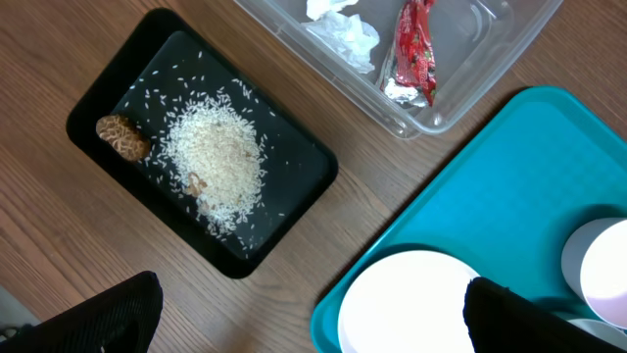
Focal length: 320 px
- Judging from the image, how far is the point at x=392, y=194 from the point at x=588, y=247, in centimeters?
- roughly 20.7 cm
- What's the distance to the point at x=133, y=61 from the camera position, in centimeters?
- roughly 36.2 cm
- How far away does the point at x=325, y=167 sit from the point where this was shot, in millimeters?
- roughly 381 mm
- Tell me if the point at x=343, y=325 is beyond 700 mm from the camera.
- no
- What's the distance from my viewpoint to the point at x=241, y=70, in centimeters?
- roughly 37.6 cm
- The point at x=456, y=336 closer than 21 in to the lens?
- yes
